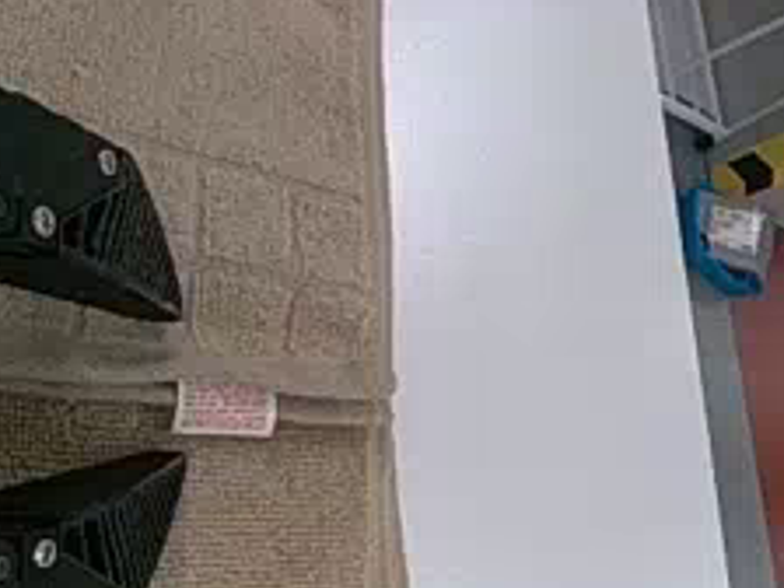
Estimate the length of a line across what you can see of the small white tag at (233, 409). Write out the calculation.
Physical size ≈ 2.6 cm
Edge pixels: (176, 409), (274, 409)
Size in pixels = 274 - 176 = 98 px
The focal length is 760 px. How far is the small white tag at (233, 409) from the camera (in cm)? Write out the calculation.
Depth = focal length · physical size / size in pixels = 760 · 2.6 / 98 = 20.2 cm
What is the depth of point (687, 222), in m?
2.017
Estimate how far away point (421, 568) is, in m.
0.253
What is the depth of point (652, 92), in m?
0.426
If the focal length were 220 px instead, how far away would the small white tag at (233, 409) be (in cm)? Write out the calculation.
Depth = focal length · physical size / size in pixels = 220 · 2.6 / 98 = 5.8 cm
